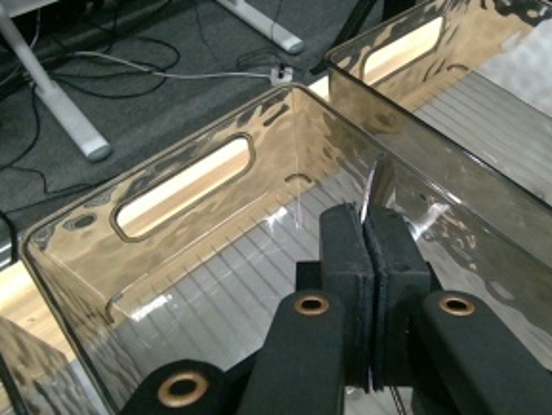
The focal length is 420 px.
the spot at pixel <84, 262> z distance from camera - 21.6 centimetres
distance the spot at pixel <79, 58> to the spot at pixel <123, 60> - 15.8 centimetres
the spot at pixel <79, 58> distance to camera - 152.7 centimetres
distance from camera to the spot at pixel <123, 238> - 22.3 centimetres
